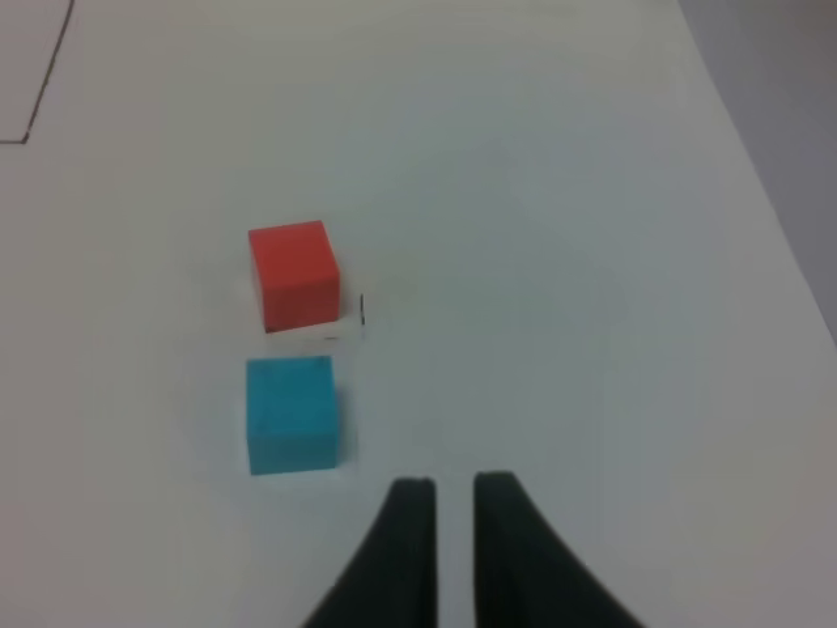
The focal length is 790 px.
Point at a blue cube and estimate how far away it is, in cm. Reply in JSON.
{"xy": [292, 395], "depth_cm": 36.4}
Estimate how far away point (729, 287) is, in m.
0.49
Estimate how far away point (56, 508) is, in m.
0.35
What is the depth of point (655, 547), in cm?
38.0
